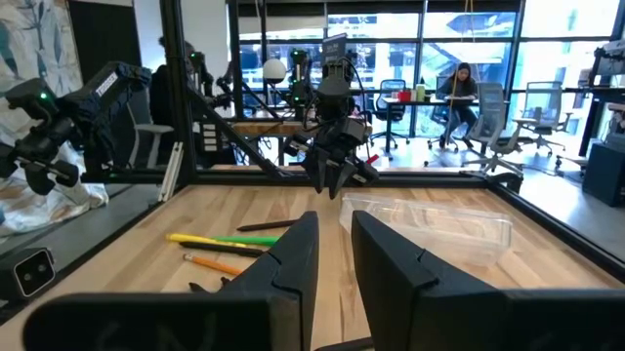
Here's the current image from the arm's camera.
- planar fingertip move to the orange pencil: 15.6 cm to the left; 22.0 cm down
- the green pen along-axis offset from the gripper tips: 34.5 cm
- the orange pencil offset from the fingertips along pointing direction: 28.3 cm
- the green pen L/R of the jaws: left
